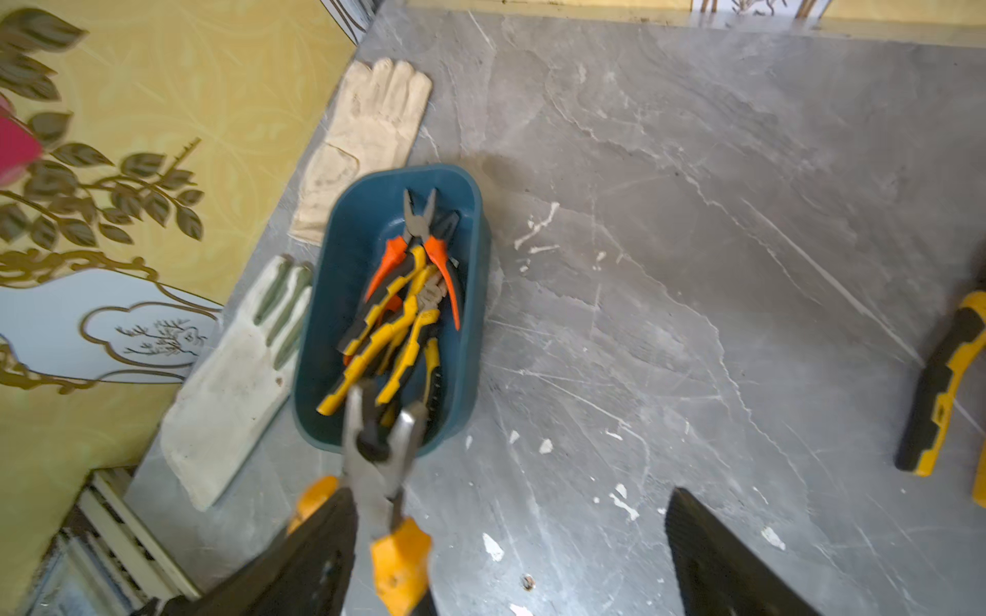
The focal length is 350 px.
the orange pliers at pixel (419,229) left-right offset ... 84 millimeters to the left
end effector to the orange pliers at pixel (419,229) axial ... 271 millimeters
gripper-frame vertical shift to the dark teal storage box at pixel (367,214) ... 8 millimeters up
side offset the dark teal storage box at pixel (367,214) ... 146 millimeters to the left
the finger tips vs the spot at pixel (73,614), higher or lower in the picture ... higher
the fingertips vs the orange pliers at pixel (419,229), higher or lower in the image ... lower
